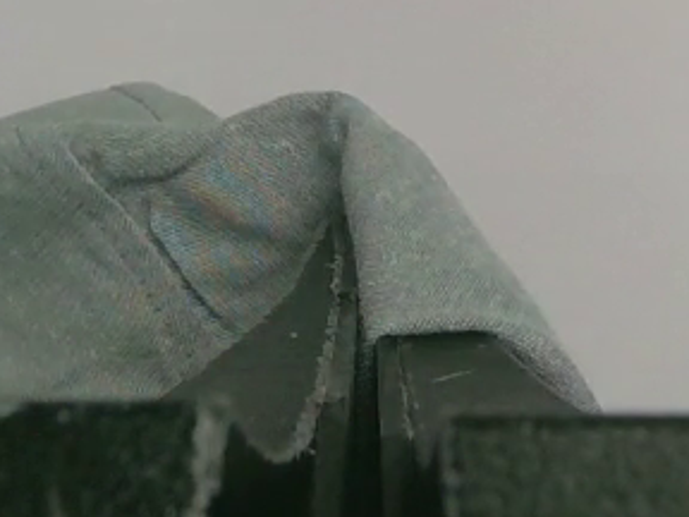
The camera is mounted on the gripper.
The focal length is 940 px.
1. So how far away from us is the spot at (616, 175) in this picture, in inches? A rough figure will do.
16 inches
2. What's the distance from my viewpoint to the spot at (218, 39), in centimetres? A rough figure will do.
51 centimetres
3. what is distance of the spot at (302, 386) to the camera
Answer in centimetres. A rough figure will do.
9 centimetres
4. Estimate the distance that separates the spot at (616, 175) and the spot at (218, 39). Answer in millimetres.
230 millimetres
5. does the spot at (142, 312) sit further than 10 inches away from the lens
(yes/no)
no
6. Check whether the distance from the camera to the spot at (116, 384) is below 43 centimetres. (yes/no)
yes
